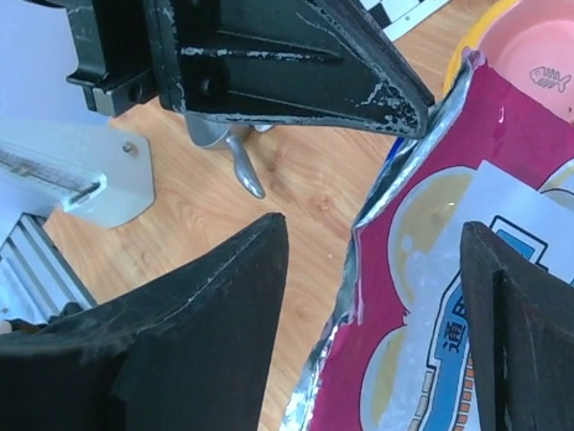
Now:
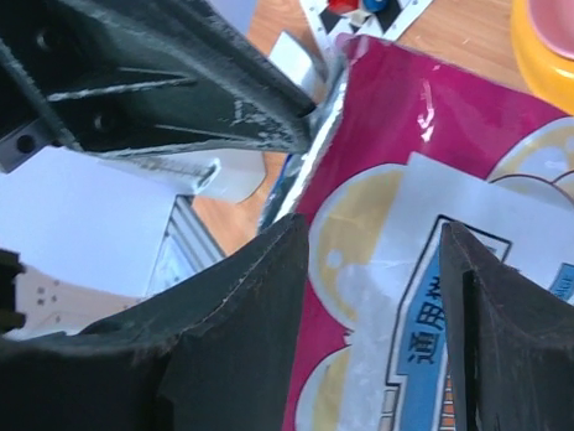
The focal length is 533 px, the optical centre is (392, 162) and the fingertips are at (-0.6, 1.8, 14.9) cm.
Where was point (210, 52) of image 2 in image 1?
[368, 38]
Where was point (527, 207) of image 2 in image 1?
[564, 216]
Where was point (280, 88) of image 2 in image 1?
[415, 81]
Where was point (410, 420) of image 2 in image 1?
[439, 402]
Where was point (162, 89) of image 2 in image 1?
[300, 63]
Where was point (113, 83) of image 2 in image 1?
[254, 48]
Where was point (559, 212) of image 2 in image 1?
out of view
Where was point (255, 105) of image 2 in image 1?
[396, 90]
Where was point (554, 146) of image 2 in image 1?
out of view
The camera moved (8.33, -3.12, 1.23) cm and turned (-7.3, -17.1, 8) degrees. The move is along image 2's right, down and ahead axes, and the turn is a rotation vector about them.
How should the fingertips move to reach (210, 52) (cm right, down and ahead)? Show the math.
Match in image 1: (368, 38)
Lens distortion: small
Corrected for the turn = (368, 38) rotated by (7.3, 17.1, -8) degrees = (508, -48)
Parallax in x = 508 − 210 = 298 px
Pixels from centre = 508 − 392 = 116 px
Depth = (focal length × move right − pixels from centre × move ahead) ÷ parallax = (533 × 8.33 − 116 × 1.23) ÷ 298 = (4439.89 − 142.68) ÷ 298 = 4297.21 ÷ 298 = 14.4 cm
Right of the camera = (x − centre x) × depth ÷ focal length = (210 − 392) × 14.4 ÷ 533 = -4.9 cm
Down from the camera = (y − centre y) × depth ÷ focal length = (52 − 162) × 14.4 ÷ 533 = -3.0 cm
From the fingertips = (right, down, depth) − fingertips = (-4.9, -3.0, 14.4) − (-0.6, 1.8, 14.9) = (-4.3, -4.8, -0.5) cm
Would the fingertips close on that exact spot? no
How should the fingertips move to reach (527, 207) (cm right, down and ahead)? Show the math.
Match in image 1: (564, 216)
Lens distortion: small
Corrected for the turn = (564, 216) rotated by (7.3, 17.1, -8) degrees = (766, 110)
Parallax in x = 766 − 527 = 239 px
Pixels from centre = 766 − 392 = 374 px
Depth = (focal length × move right − pixels from centre × move ahead) ÷ parallax = (533 × 8.33 − 374 × 1.23) ÷ 239 = (4439.89 − 460.02) ÷ 239 = 3979.87 ÷ 239 = 16.7 cm
Right of the camera = (x − centre x) × depth ÷ focal length = (527 − 392) × 16.7 ÷ 533 = 4.2 cm
Down from the camera = (y − centre y) × depth ÷ focal length = (207 − 162) × 16.7 ÷ 533 = 1.4 cm
From the fingertips = (right, down, depth) − fingertips = (4.2, 1.4, 16.7) − (-0.6, 1.8, 14.9) = (4.8, -0.4, 1.8) cm
Would the fingertips close on that exact spot? maybe
